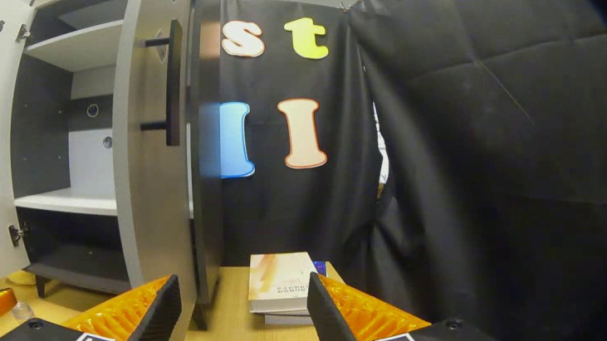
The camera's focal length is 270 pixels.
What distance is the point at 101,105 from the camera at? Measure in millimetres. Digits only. 613
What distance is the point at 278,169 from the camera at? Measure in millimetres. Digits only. 926
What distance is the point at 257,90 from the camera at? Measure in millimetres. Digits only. 925
